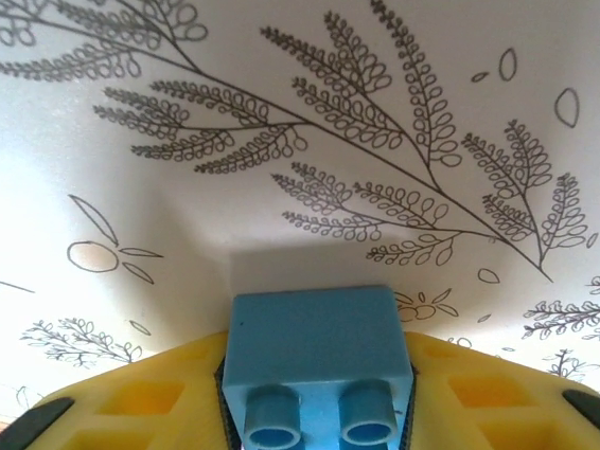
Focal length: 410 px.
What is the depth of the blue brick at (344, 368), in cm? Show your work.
Real size: about 3.2 cm
Edge pixels: (225, 368), (410, 368)
Apparent size = 410 - 225 = 185 px
Distance from the camera = focal length * real size / apparent size = 410 * 3.2 / 185 = 7.1 cm
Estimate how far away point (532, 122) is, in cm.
6.2
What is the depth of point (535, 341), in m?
0.10
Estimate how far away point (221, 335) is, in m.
0.09
